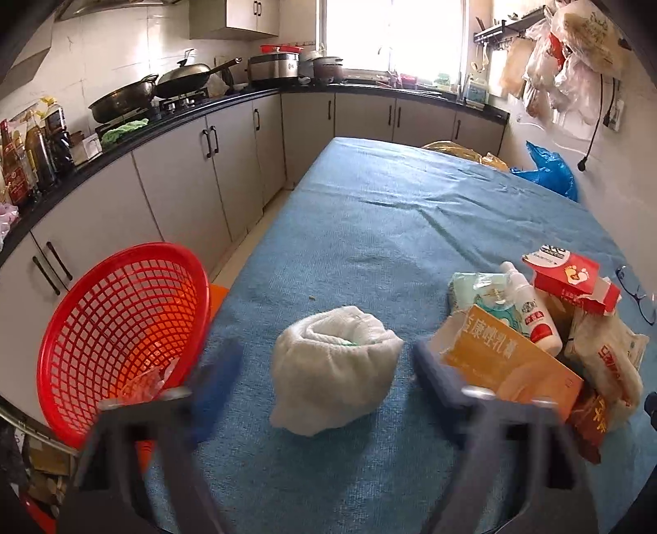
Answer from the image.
Operator: I need to know which is nearer the camera, the spot at x=502, y=242 or the spot at x=468, y=86.
Robot: spot at x=502, y=242
Operator: Looking at this photo, would you say the spot at x=269, y=81 is nearer to the camera than the spot at x=526, y=185?
Robot: no
Operator: Estimate the camera's range to the spot at x=321, y=90. (Unit: metres)
Robot: 1.25
Operator: In this picture, how far from the camera is the spot at x=391, y=275? (Unit: metres)
Robot: 0.19
